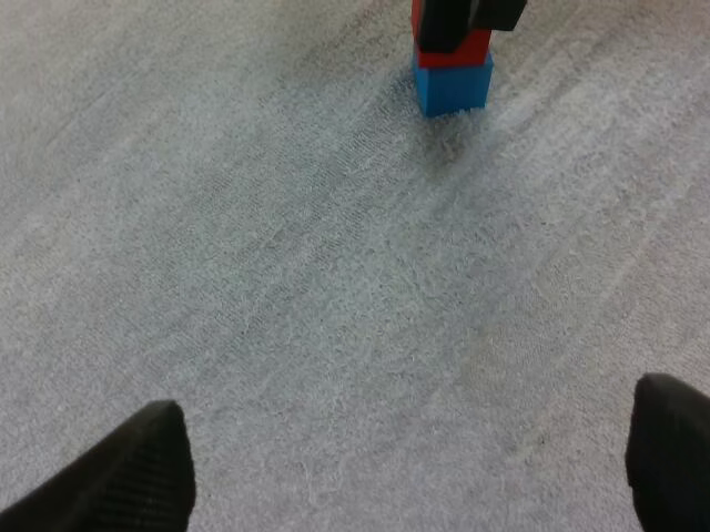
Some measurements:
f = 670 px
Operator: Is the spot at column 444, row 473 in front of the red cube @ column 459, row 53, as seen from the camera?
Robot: Yes.
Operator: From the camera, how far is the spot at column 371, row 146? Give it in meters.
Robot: Roughly 0.415 meters.
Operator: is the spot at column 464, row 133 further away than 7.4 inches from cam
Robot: Yes.
